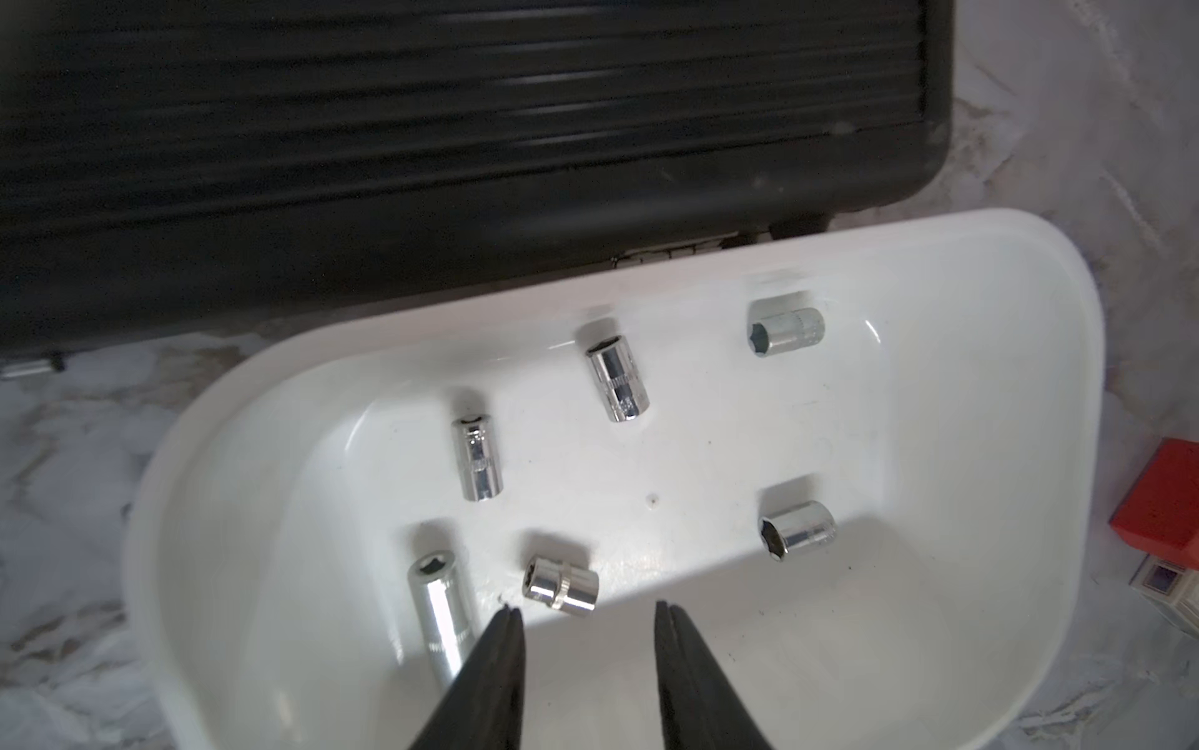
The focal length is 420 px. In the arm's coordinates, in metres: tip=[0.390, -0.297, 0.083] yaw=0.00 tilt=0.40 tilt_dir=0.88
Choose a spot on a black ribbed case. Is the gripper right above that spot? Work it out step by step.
Black ribbed case: pixel (454, 130)
Spot straight below the gripper: (548, 506)
Offset right in the image ≈ -0.025 m
Offset up in the image ≈ 0.097 m
Image right, in the arm's axes = (cos(yaw), sin(yaw)) = (cos(0.00), sin(0.00)) = (1.000, 0.000)
Image up, in the arm's axes = (-sin(yaw), cos(yaw)) = (0.000, 1.000)
Move = offset right × image right + offset up × image up = -0.025 × (1.000, 0.000) + 0.097 × (0.000, 1.000) = (-0.025, 0.097) m
New position = tip + move = (0.390, -0.297) + (-0.025, 0.097) = (0.365, -0.200) m
Length of the move = √((-0.025)² + 0.097²) = 0.100 m
Lined up (within 0.02 m)? 0.100 ≥ 0.02, so no
